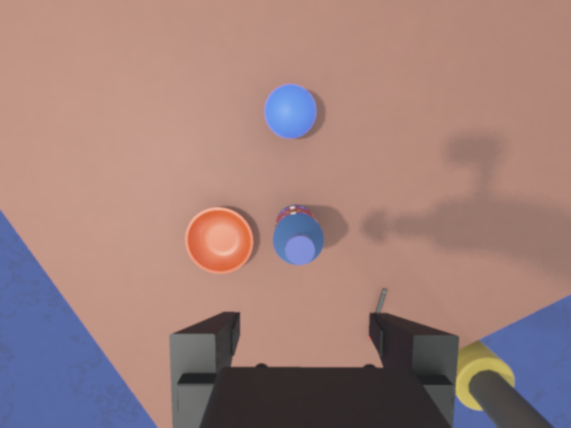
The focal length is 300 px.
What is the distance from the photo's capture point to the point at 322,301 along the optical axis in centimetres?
45.9

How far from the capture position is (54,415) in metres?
1.211

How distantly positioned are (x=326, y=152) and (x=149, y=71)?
26.6cm

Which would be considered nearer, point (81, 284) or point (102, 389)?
point (81, 284)

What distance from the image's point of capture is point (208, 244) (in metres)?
0.441

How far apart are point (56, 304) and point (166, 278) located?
1.000m

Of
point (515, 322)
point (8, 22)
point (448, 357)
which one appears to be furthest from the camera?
point (515, 322)

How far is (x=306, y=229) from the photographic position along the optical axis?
0.325m

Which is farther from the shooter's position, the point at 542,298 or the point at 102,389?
the point at 102,389

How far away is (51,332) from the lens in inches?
45.45

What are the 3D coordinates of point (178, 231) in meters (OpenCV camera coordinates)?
(-0.159, 0.025, 0.442)

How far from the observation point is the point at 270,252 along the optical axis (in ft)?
1.467

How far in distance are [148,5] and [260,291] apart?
0.422 m

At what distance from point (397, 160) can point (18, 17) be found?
1.794 ft

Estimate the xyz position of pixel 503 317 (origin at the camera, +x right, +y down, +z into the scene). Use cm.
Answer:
(33.7, 15.9, 46.2)

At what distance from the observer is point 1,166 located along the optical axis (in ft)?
1.406

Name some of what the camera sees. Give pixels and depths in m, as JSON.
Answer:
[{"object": "pen", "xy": [381, 302], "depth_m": 0.451}, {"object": "bowl", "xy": [219, 240], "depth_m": 0.440}, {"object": "ball", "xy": [290, 111], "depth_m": 0.353}, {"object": "bottle", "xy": [296, 235], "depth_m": 0.304}]

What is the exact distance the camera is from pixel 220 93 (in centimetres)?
41.2
